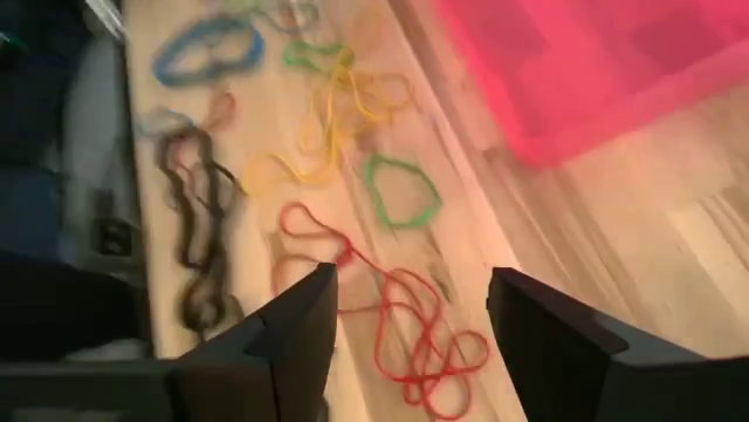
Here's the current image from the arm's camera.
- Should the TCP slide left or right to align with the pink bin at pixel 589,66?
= right
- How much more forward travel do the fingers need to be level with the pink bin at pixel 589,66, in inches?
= 7.0
